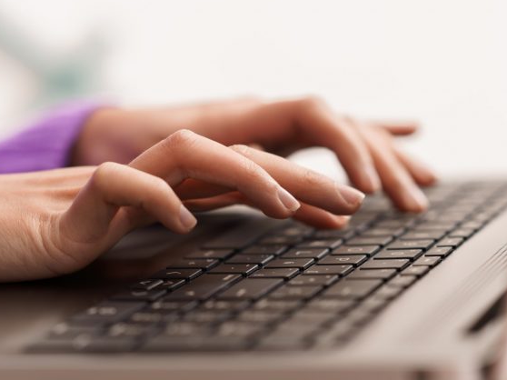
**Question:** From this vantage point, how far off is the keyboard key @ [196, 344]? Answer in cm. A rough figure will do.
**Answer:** Estimated at 55 cm.

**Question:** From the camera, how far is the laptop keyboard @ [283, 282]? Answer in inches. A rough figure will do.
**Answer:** Depth: 25 in.

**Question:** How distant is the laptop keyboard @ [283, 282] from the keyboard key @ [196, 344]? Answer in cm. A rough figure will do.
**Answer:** Approximately 9 cm.

